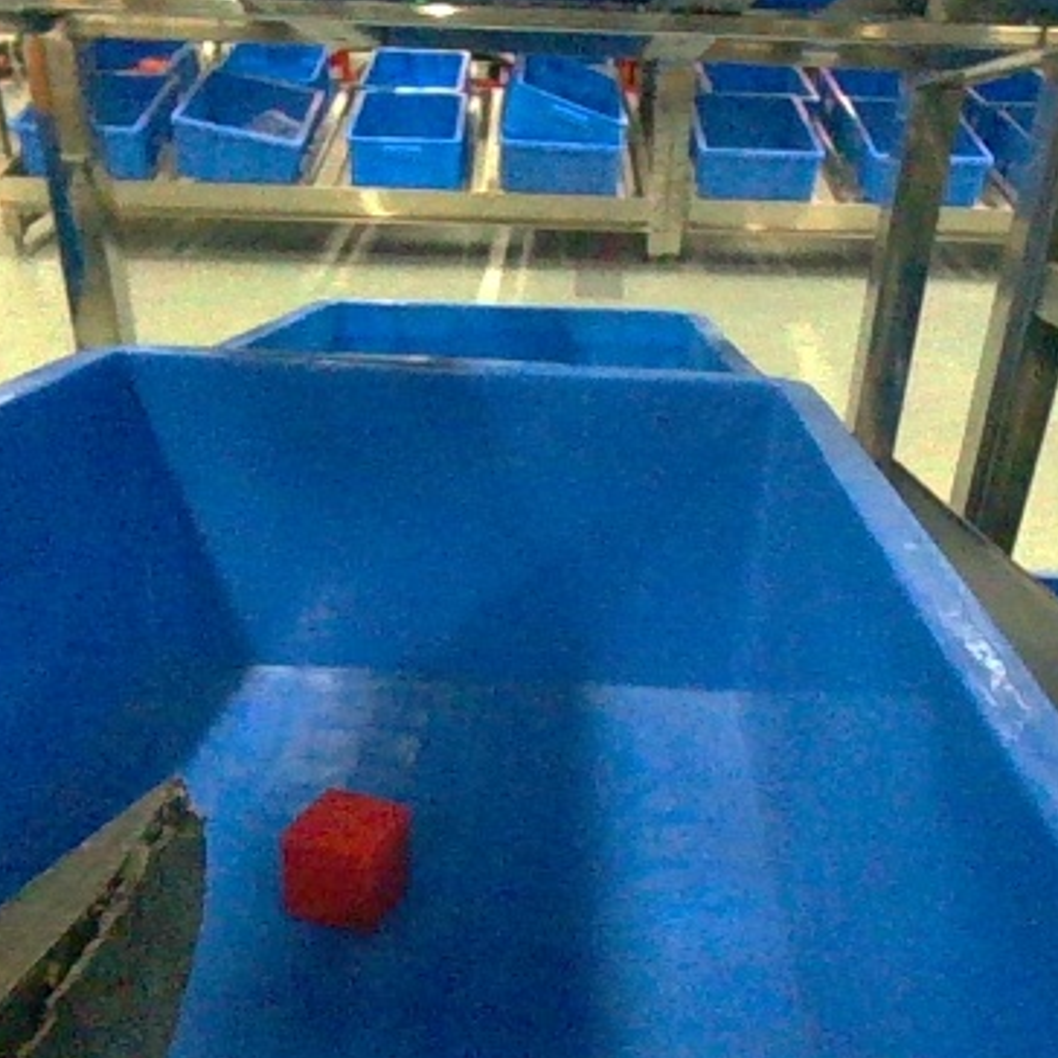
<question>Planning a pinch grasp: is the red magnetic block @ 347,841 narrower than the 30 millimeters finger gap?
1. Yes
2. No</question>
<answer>2</answer>
